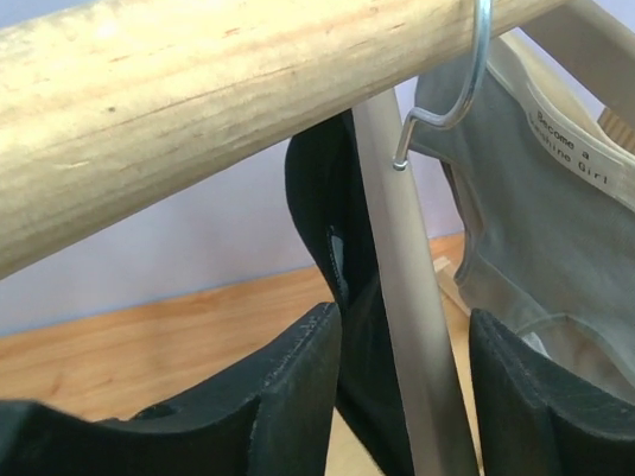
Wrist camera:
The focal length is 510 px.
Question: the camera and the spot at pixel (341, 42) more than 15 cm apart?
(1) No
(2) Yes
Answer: 1

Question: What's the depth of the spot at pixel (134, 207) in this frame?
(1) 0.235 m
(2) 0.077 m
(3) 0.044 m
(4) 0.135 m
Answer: 2

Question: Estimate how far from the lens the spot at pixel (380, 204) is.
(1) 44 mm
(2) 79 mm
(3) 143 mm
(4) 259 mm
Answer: 3

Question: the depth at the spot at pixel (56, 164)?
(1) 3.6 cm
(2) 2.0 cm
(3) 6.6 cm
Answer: 3

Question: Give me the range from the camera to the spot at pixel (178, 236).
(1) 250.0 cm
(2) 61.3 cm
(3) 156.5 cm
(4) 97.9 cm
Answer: 2

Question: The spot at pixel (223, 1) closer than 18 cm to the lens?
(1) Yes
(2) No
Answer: 1

